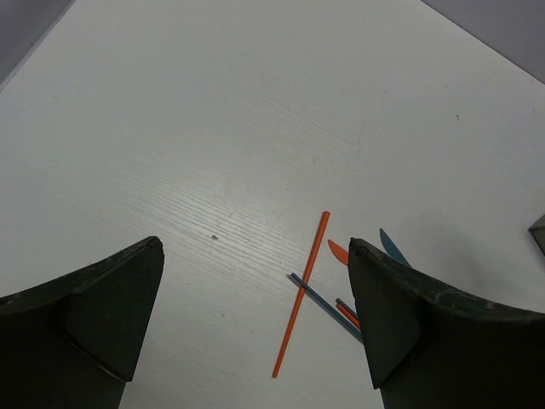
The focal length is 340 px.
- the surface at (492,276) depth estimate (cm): 44.9
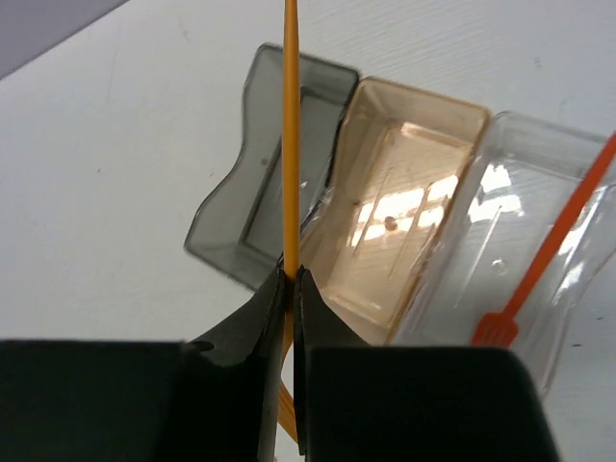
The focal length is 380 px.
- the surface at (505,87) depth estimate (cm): 26.3
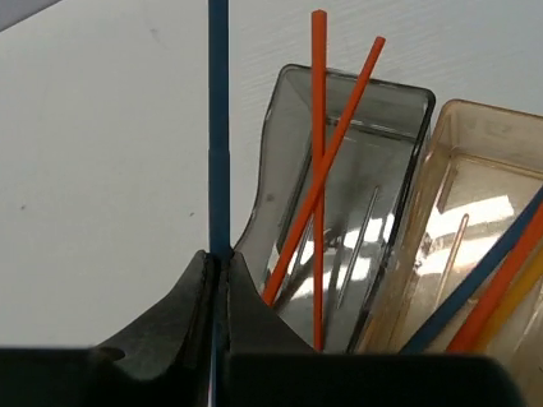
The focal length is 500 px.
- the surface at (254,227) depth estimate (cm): 29.4
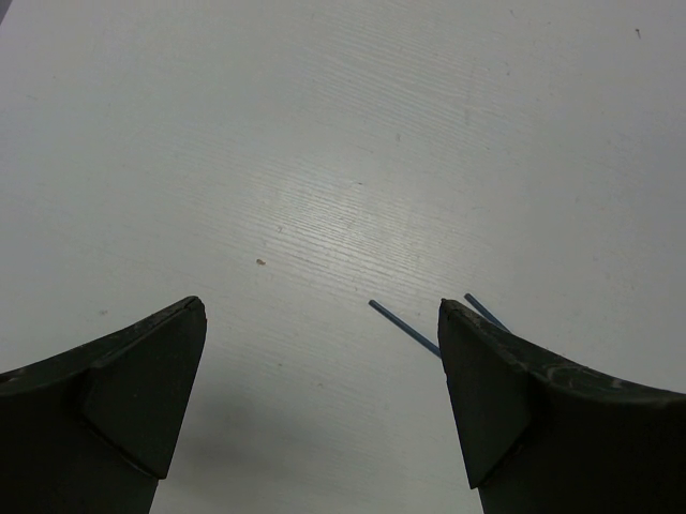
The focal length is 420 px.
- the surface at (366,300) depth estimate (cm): 33.3
